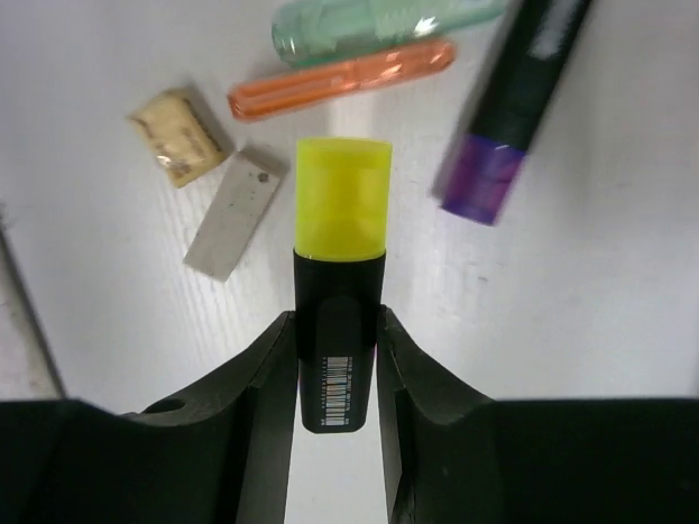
* **the point at (147, 56) depth from viewpoint:** 6.7 in.
* **the point at (253, 7) distance to camera:** 6.4 in.
* **distance from camera to the point at (304, 92):** 6.2 in.
* **the point at (386, 358) depth value:** 3.9 in.
